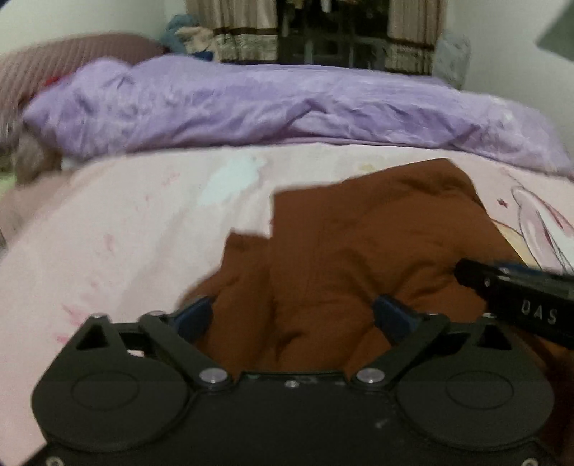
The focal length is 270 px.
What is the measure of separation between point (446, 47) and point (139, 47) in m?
2.512

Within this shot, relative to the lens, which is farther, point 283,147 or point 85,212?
point 283,147

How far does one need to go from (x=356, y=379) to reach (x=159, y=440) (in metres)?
0.047

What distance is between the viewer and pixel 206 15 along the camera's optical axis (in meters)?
1.704

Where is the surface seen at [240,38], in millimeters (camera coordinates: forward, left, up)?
(1775, 455, 1637)

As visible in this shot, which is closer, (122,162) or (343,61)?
(122,162)

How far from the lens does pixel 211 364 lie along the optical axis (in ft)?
0.206

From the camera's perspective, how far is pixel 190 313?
11.0cm

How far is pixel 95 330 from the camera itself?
7.1 centimetres

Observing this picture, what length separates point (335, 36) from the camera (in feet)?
8.641

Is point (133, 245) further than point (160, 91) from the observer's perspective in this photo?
No

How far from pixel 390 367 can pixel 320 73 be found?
0.852m

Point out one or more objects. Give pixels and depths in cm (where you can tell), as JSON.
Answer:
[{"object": "purple quilt", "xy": [287, 111], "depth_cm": 49.7}, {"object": "large brown garment", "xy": [359, 251]}, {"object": "pink printed cover", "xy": [108, 233], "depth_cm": 28.6}]

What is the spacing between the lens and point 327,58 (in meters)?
2.972

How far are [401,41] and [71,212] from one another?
8.637 feet

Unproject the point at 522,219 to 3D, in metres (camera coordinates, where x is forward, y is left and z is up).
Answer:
(0.319, -0.371, 0.023)

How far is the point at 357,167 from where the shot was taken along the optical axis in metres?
0.413

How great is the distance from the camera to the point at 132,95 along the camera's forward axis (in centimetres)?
60.3
